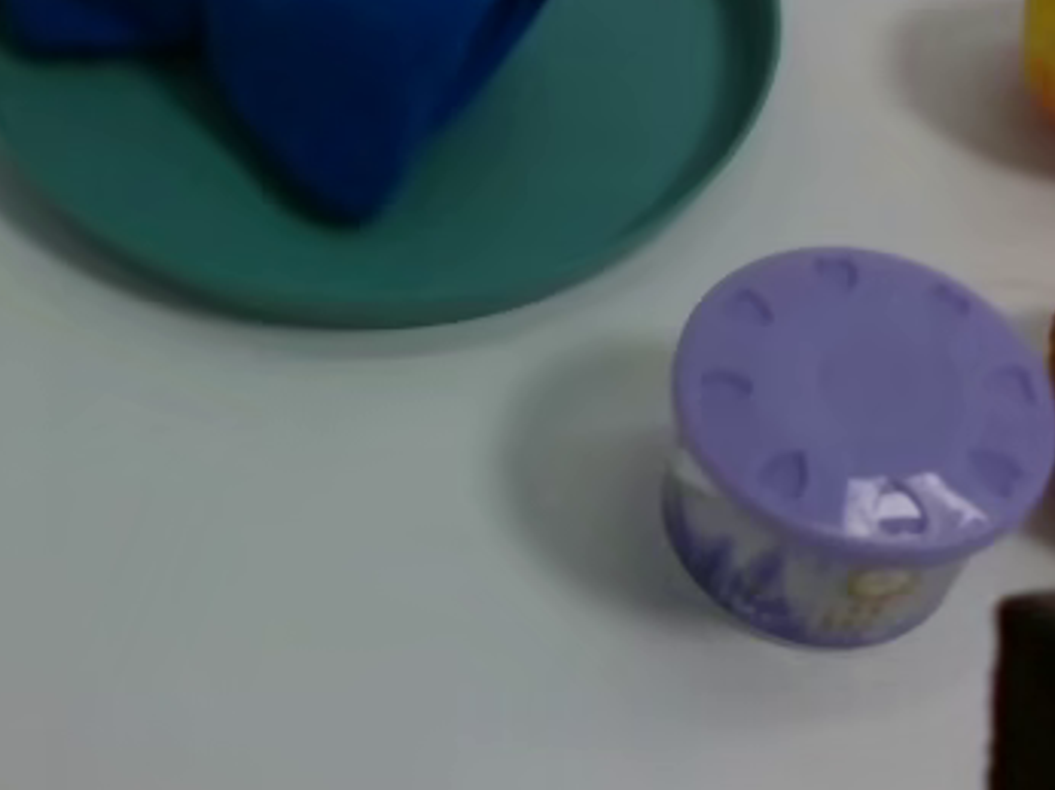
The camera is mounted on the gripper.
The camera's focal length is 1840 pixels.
Query: Please work out how wide the purple jar is.
Result: Looks like 86 millimetres.
